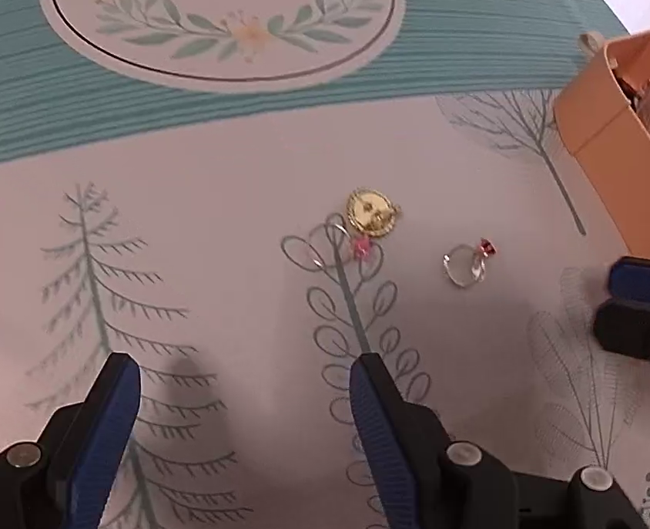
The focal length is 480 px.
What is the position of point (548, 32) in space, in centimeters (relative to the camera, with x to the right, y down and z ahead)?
(15.9, -15.0, 26.8)

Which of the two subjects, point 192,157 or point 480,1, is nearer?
point 192,157

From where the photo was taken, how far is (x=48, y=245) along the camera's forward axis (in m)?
0.14

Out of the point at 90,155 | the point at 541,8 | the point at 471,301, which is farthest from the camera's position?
the point at 541,8

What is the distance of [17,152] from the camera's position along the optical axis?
0.496ft

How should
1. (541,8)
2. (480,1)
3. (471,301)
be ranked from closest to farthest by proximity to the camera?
(471,301) < (480,1) < (541,8)

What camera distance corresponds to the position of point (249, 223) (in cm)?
16.7

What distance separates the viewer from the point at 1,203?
0.14m

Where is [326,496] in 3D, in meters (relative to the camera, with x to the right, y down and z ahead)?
(0.003, 0.077, 0.144)

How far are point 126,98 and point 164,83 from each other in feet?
0.06

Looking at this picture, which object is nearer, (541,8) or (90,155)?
(90,155)

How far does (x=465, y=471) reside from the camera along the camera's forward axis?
0.08 m

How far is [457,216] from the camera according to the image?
0.19 metres

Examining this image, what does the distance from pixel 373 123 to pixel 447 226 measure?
54mm

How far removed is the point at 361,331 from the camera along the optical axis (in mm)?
165

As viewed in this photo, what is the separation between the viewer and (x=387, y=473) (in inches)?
3.47

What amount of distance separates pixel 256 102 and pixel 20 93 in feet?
0.34

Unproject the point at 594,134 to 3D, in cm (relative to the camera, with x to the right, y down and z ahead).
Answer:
(14.2, -6.2, 20.9)

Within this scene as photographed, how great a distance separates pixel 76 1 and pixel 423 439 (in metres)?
0.23

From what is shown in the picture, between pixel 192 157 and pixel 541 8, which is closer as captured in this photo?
pixel 192 157

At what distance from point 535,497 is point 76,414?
0.09 metres

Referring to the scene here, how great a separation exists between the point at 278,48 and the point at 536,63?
16.1cm

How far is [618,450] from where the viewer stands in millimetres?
179
